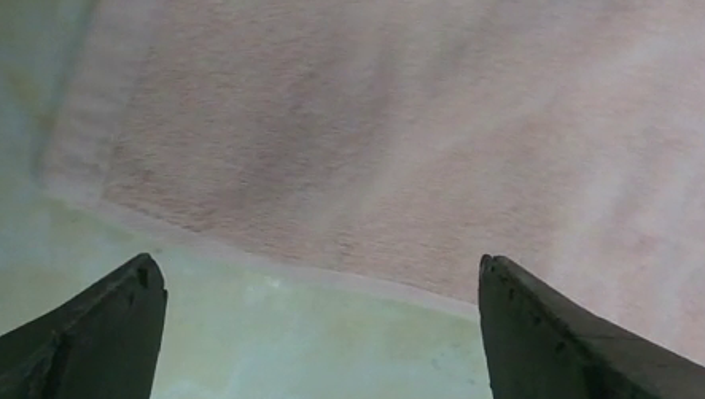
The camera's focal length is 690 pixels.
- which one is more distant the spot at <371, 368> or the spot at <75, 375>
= spot at <371, 368>
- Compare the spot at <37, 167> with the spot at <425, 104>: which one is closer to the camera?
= spot at <37, 167>
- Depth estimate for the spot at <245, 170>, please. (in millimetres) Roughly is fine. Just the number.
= 198
